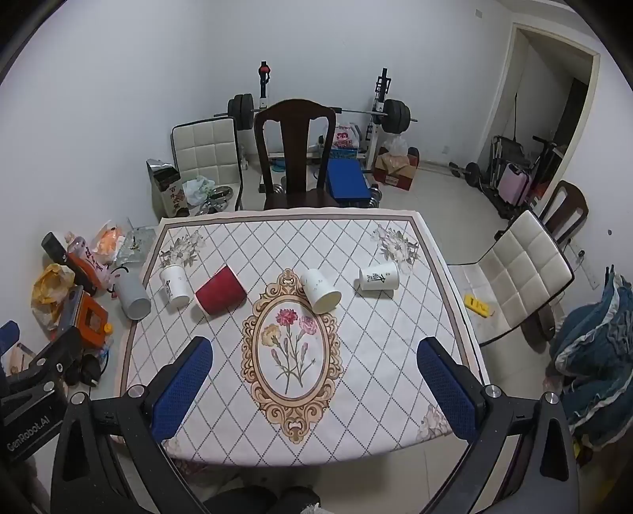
Give an estimate of the distance between the white printed cup at (321, 295) and the red cup at (222, 291). [millimetres] Format: JSON
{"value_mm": 217}
How much is the width of the white printed cup at (321, 295)? [millimetres] Format: JSON
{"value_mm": 59}
How long is the white printed cup at (321, 295) from one end to the other? [millimetres] Format: JSON
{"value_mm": 104}
camera to the white printed cup at (321, 295) distance pls
[millimetres] Format: JSON
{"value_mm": 512}
Give me the range from the camera to the red cup at (222, 291). [millimetres] Format: JSON
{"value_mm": 509}
